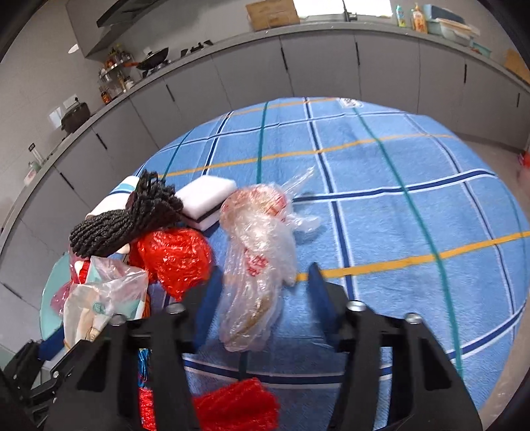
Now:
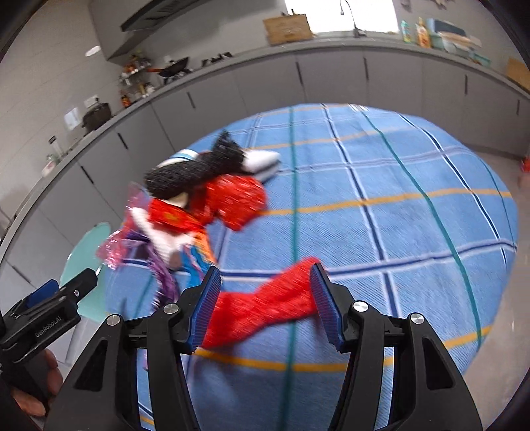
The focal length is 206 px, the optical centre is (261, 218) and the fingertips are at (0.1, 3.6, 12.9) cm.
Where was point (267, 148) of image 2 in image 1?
[227, 167]
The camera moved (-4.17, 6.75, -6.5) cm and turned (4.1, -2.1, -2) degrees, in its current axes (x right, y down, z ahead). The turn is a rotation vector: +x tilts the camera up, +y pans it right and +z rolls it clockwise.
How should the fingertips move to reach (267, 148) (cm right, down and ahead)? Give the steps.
Match in image 1: (227, 167)
Lens distortion: small
Corrected for the turn = (227, 167) rotated by (-4.1, 2.1, 2) degrees = (237, 182)
Disparity in y = 182 - 148 = 34 px
Pixels from centre = 182 - 218 = -36 px
Depth = (focal length × move down - pixels from centre × move ahead) / disparity = (206 × 6.75 - (-36) × (-6.5)) / 34 = (1390.5 - 234) / 34 = 1156.5 / 34 = 34.0 cm
Right of the camera ≈ 0.9 cm
Down from the camera ≈ -12.1 cm
Offset = (right, down, depth) - fingertips = (0.9, -12.1, 34.0) - (0.1, 3.6, 12.9) = (0.8, -15.7, 21.1) cm
Would the fingertips close on that exact spot? no
